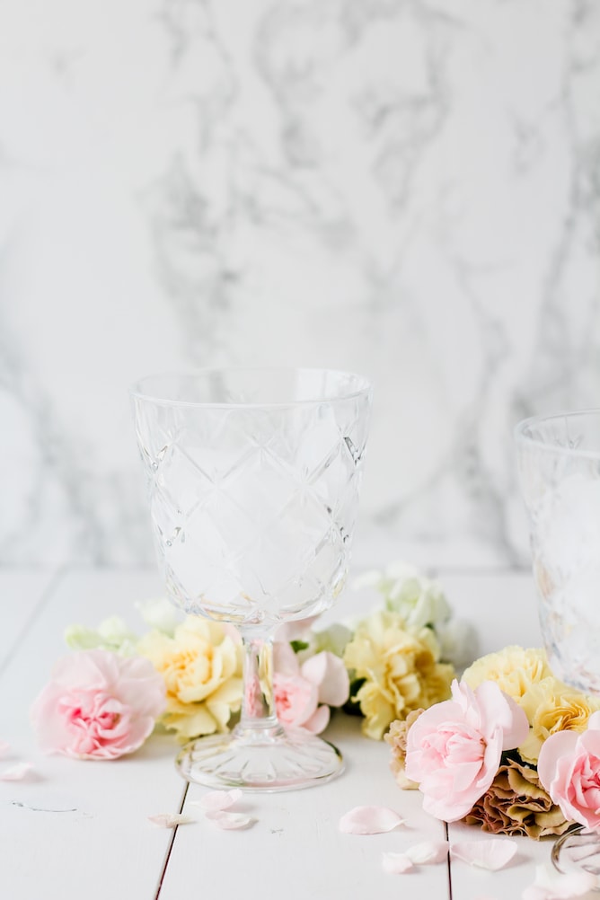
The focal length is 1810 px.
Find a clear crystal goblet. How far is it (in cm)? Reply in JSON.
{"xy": [252, 531], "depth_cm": 65.9}
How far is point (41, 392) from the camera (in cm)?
96.2
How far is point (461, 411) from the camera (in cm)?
95.2
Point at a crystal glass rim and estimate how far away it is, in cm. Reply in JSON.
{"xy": [262, 371], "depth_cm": 73.1}
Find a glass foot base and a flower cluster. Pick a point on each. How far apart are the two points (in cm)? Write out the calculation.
Glass foot base: at (260, 762), depth ~ 69.3 cm
Flower cluster: at (216, 686), depth ~ 72.4 cm
Gap across the image ~ 3.1 cm
Depth gap = 72.4 - 69.3 = 3.1 cm
Straight-line distance = sqrt(gap across the image**2 + depth gap**2) = sqrt(3.1**2 + 3.1**2) = 4.4 cm
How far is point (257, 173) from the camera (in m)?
0.928
